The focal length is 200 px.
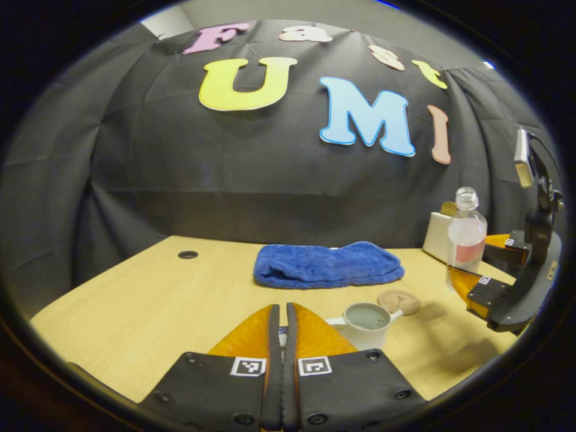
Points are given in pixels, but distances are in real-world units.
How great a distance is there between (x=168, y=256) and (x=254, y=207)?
0.325 meters

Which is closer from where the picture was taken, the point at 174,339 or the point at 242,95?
the point at 174,339

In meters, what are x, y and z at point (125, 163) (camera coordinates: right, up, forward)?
(-0.591, 0.226, 0.487)

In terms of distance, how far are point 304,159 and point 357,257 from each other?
37.9 centimetres

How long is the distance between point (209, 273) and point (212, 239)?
26.3 cm

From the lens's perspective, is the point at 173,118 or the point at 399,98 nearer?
the point at 173,118

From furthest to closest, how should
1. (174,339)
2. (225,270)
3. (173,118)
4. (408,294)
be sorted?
(173,118) > (225,270) > (408,294) > (174,339)

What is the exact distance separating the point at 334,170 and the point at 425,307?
52.5 cm

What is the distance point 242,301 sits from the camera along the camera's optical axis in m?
0.317

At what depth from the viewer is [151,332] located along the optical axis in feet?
0.593

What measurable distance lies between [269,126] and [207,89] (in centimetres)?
28.8

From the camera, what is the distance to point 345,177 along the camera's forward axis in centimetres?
61.6

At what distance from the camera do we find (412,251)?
623mm

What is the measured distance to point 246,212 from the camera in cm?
62.7

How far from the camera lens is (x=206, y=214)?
0.620m

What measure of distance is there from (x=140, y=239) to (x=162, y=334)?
1.853ft

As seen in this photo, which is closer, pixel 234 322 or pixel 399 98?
pixel 234 322

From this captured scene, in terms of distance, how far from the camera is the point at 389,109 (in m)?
0.569

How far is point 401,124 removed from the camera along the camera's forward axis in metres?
0.578

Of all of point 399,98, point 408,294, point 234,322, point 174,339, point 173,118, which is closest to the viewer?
point 174,339

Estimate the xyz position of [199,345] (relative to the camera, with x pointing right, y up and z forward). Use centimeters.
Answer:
(-12.1, -20.3, 18.7)

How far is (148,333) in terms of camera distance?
0.176 metres

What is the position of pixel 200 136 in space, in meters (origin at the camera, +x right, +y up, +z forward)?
(-0.285, 0.301, 0.538)
